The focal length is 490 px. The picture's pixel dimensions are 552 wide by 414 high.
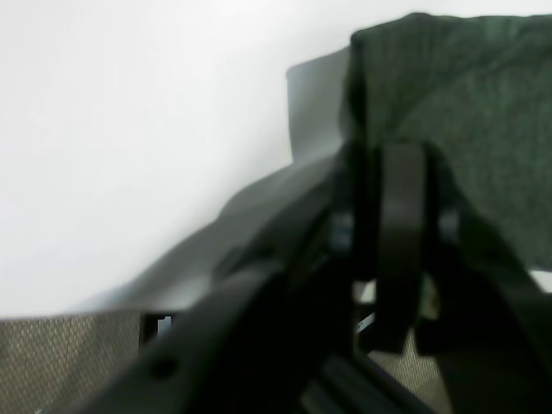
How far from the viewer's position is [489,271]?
74 mm

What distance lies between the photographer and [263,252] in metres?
0.087

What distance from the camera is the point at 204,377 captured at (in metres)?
0.062

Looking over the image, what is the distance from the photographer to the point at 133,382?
0.064 m

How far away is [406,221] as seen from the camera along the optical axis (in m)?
0.089

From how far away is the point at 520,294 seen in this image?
6.8 centimetres

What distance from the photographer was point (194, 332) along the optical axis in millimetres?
70

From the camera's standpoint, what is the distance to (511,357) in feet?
0.213
